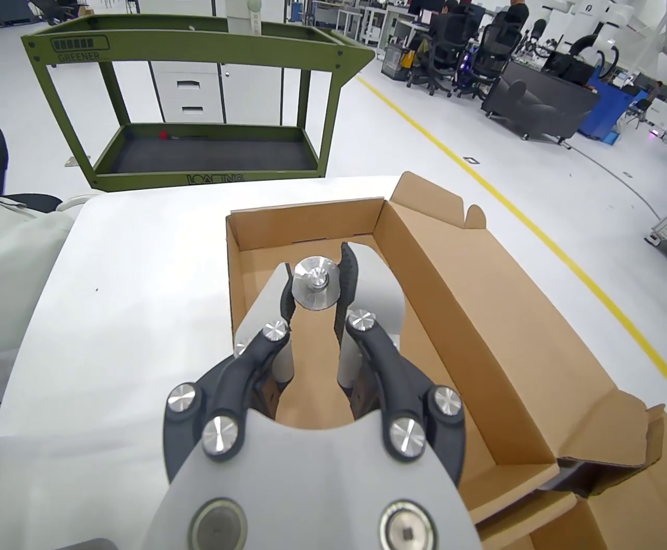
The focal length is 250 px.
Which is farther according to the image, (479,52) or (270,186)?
(479,52)

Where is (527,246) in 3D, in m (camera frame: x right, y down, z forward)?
(1.136, -0.116, 1.381)

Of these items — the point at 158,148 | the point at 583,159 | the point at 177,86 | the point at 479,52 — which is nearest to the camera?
the point at 158,148

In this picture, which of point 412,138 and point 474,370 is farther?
point 412,138

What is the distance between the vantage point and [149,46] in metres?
0.453

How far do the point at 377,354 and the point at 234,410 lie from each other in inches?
1.70

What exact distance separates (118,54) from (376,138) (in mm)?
1862

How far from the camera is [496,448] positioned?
21.6 centimetres

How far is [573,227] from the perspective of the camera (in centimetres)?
163.4

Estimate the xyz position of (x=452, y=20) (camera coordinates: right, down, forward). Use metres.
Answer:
(1.457, -2.899, 2.701)

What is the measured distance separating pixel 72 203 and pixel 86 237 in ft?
0.567

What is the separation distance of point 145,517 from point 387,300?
25.6 centimetres

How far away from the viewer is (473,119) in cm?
285.9

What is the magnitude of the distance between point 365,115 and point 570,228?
190.0 cm

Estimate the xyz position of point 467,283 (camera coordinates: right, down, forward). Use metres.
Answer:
(0.162, 0.020, 0.288)

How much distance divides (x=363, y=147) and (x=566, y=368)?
187.7 centimetres

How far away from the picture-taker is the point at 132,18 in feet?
2.031

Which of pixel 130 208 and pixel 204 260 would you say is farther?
pixel 130 208

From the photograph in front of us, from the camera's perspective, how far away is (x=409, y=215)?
1.141 feet

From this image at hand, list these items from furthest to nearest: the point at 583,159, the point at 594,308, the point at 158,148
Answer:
the point at 583,159
the point at 594,308
the point at 158,148

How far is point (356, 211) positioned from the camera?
0.350 m

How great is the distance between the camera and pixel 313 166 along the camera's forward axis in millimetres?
846

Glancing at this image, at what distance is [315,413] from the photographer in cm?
23.2
